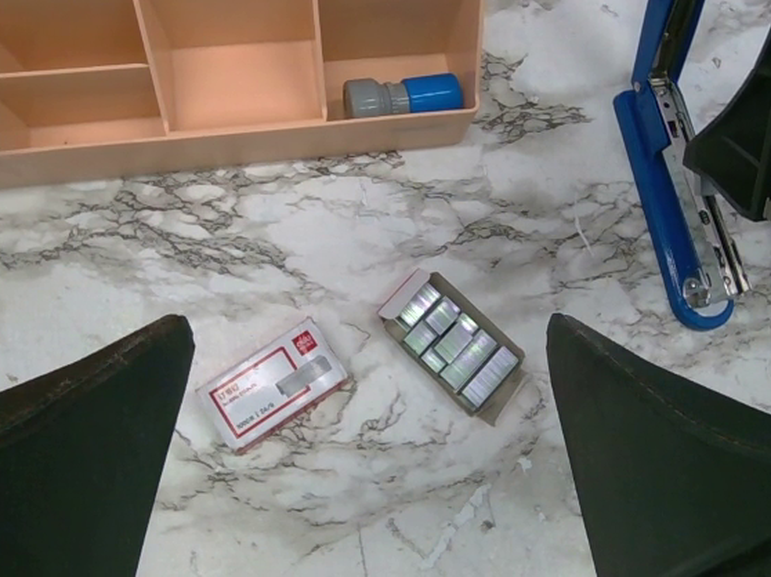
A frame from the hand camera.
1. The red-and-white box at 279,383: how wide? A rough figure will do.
around 4 centimetres
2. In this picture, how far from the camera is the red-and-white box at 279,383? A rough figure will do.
around 30 centimetres
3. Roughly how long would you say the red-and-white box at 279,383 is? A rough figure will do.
around 7 centimetres
